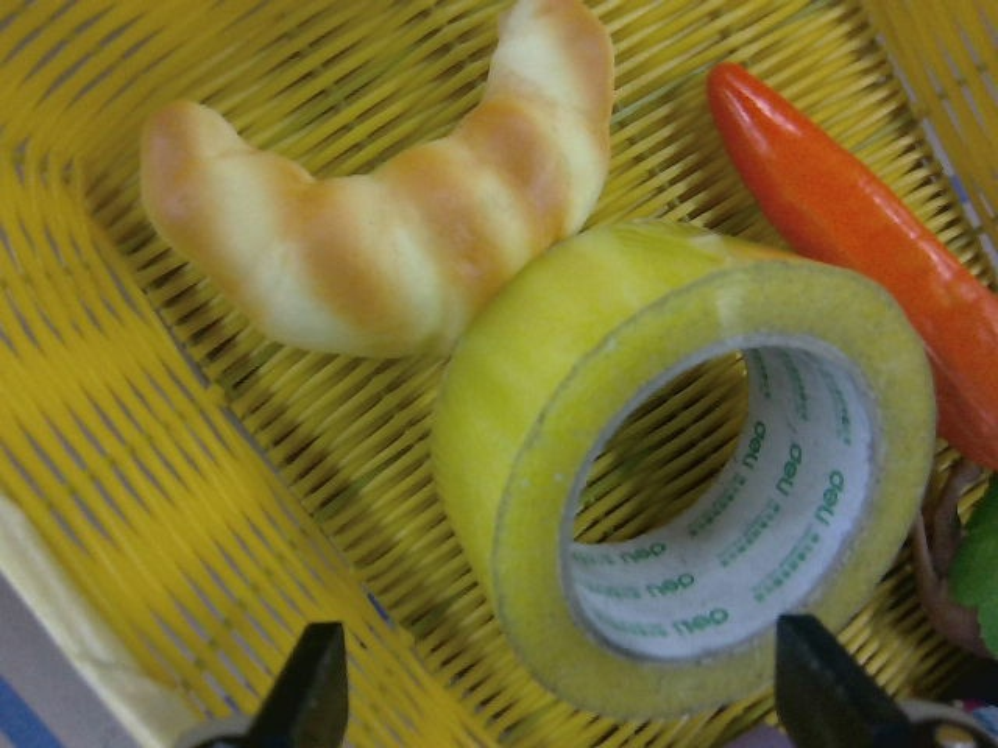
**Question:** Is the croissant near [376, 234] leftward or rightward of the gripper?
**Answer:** Left.

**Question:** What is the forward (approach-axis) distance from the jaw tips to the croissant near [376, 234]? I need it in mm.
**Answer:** Around 10 mm to go.

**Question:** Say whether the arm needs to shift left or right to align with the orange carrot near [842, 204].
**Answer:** Right, that's it.

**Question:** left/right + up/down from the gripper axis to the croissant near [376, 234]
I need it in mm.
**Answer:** It's 40 mm left and 89 mm up in the gripper's frame.

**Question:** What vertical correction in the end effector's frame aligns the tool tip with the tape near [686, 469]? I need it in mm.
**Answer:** The TCP, moving up or down in the tool frame to center on the tape near [686, 469], needs to go 23 mm up.

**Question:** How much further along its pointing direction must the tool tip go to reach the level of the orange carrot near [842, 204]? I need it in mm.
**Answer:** It's 51 mm.

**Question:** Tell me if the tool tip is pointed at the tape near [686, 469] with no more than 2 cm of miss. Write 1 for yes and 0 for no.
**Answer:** 0

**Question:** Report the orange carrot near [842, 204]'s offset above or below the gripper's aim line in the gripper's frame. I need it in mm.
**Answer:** Go 101 mm up.

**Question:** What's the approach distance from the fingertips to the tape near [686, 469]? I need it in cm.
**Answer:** 6.5 cm.

